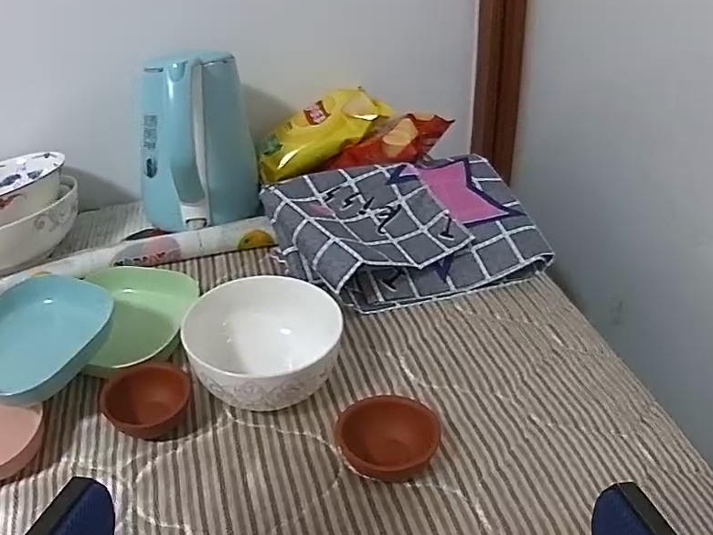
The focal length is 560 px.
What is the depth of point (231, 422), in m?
0.416
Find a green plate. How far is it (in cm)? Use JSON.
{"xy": [152, 299], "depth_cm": 52.7}
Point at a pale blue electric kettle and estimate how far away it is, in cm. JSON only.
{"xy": [197, 155], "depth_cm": 56.5}
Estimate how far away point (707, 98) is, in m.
0.428
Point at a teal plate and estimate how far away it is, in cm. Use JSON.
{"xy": [30, 340], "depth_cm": 43.3}
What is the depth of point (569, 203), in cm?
69.7
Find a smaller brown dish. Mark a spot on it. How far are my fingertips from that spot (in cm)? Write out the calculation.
Where the fingertips would meet: pixel (359, 478), depth ≈ 12.9 cm
Smaller brown dish: pixel (386, 435), depth ≈ 39.6 cm
Forward = object depth − fingertip depth = 39.6 − 12.9 = 26.7 cm
Right of the fingertips ≈ 2.1 cm
Down from the fingertips ≈ 4.4 cm
Straight-line distance = √(forward² + right² + down²) = √(26.7² + 2.1² + 4.4²) = 27.1 cm
